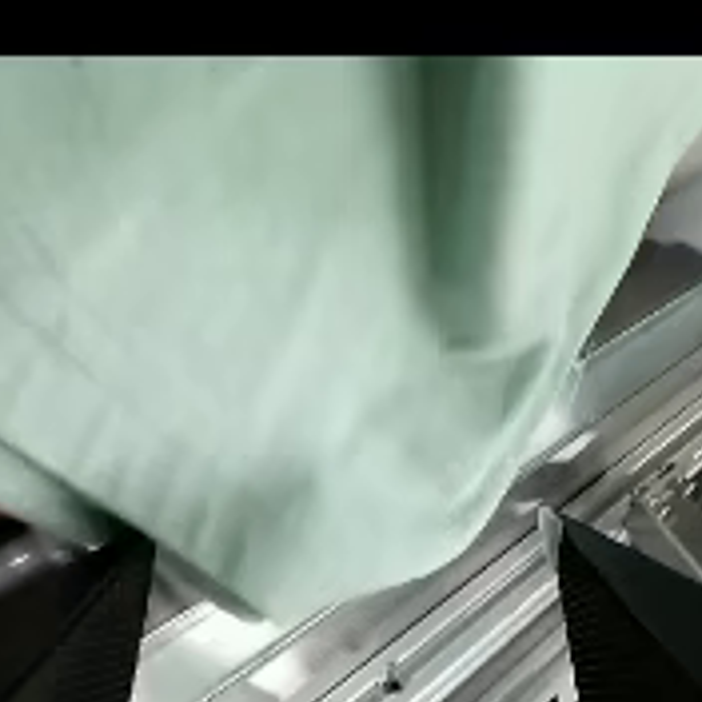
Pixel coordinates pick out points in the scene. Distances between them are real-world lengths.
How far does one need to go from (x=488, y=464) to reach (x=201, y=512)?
0.084m

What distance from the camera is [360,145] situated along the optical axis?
0.508 ft

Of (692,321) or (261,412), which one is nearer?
(261,412)

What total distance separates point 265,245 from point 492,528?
17.8 centimetres

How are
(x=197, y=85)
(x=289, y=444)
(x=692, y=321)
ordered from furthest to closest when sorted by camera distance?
(x=692, y=321) > (x=289, y=444) > (x=197, y=85)

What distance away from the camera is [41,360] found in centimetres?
13.1

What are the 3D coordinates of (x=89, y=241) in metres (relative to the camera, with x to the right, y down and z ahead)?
(-0.034, -0.014, 0.127)

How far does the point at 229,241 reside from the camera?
0.145 meters

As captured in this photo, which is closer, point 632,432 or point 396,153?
point 396,153

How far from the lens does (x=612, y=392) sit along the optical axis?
0.321 meters

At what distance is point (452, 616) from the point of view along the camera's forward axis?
0.315 metres

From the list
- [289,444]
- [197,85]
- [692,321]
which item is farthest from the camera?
[692,321]

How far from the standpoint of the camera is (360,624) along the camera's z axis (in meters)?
0.269

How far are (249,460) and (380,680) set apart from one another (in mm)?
153

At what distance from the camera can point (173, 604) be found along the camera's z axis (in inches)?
7.65

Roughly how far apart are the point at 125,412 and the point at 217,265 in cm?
2.7

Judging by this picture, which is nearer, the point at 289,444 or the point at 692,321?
the point at 289,444

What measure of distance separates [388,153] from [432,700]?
0.781ft

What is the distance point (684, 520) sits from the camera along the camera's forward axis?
38.0cm

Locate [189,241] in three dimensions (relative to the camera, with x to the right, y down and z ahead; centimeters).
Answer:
(-2.3, -1.6, 13.9)

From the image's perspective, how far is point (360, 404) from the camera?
0.636ft

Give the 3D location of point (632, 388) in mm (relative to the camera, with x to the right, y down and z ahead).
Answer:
(97, 13, 332)
